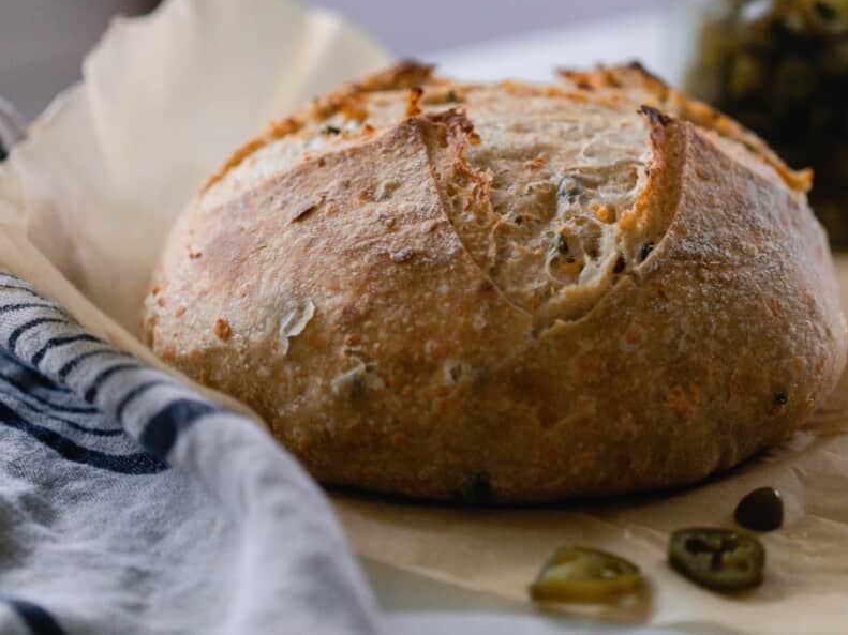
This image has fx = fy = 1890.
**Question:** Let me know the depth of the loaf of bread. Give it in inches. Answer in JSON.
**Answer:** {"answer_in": 20.6}

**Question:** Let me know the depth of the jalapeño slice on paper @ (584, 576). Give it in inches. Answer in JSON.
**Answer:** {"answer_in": 19.0}

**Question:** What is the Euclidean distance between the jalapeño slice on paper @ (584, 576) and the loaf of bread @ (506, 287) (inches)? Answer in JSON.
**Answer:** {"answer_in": 3.4}

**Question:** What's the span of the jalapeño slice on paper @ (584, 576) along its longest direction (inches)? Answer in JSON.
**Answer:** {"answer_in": 1.1}

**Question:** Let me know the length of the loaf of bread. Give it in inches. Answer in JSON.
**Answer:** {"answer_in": 7.6}

